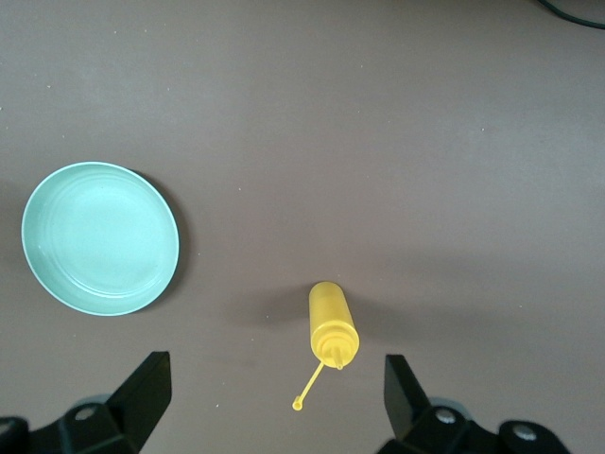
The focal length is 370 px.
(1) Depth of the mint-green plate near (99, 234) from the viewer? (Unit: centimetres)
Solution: That's 47.9 cm.
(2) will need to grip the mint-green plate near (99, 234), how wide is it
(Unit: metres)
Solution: Roughly 0.197 m.
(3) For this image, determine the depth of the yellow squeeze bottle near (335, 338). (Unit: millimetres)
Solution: Looks like 357 mm.
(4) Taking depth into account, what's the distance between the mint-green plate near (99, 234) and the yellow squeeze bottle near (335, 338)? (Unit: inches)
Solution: About 13.4 in.
